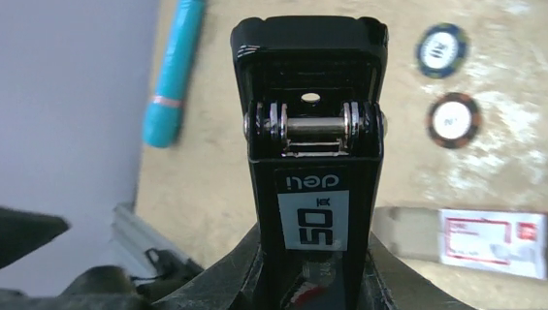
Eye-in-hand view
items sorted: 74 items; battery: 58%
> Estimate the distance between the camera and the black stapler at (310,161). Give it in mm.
84
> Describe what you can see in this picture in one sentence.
A black deli stapler is close to the camera above a beige speckled surface, with a teal cylindrical object, two round chips and a red-and-white labelled item blurred behind it.
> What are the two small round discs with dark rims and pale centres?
Probably poker chips
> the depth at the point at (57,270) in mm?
728
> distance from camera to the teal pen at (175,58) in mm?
567
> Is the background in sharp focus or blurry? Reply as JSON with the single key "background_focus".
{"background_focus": "blurry"}
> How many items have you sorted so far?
I have sorted 74 items so far.
